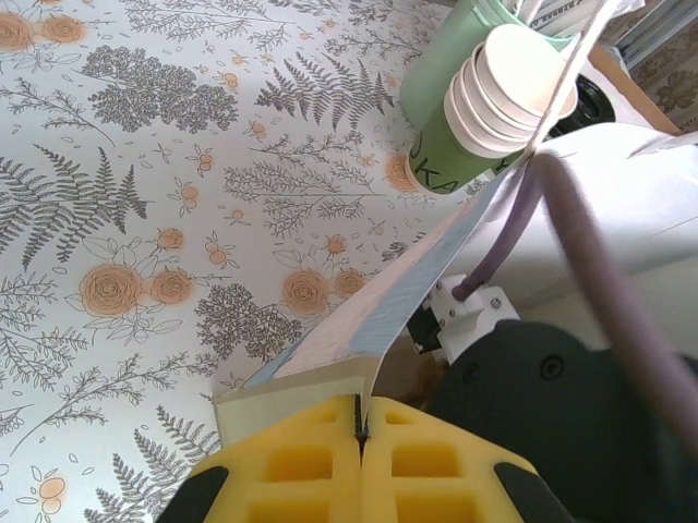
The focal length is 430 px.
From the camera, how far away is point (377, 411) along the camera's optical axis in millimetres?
83

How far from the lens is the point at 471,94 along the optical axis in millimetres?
330

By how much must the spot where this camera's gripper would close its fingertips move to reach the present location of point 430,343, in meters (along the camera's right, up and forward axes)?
(0.038, -0.007, 0.123)

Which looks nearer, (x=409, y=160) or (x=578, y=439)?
(x=578, y=439)

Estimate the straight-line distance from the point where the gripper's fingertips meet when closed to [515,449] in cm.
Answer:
3.7

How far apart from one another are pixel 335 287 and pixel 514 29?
255mm

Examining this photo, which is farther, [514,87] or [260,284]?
[260,284]

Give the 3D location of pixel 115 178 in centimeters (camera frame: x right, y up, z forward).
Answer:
(-19.1, 6.7, 33.8)

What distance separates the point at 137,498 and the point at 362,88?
0.425 meters

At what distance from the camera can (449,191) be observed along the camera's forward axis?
43.5 centimetres

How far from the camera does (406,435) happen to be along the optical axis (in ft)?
0.239

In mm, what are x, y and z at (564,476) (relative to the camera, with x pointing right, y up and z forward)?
(43, -44, 86)

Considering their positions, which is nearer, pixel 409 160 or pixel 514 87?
pixel 514 87

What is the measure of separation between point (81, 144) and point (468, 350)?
349 mm

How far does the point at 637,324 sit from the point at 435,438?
0.147 feet

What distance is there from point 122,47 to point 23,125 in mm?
114

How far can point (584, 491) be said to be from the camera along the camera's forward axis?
0.083 metres

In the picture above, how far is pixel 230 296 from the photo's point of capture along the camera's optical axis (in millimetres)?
340

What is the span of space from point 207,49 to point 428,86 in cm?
22.3

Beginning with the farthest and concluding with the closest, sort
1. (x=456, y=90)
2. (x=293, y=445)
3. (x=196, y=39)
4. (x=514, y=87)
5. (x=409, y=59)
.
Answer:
(x=409, y=59), (x=196, y=39), (x=456, y=90), (x=514, y=87), (x=293, y=445)

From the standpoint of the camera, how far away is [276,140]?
0.406 meters

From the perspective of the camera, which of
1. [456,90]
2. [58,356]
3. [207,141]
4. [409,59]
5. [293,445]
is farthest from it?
[409,59]

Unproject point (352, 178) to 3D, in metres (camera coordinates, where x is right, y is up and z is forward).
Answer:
(0.000, 0.084, 0.423)

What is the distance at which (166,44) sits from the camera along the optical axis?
1.305 feet

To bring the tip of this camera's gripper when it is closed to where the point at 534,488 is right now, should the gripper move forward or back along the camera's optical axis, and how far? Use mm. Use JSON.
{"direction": "back", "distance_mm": 36}

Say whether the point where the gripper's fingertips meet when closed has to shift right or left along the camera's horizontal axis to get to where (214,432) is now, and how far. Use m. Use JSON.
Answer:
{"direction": "left", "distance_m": 0.101}

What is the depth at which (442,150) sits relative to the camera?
382 millimetres
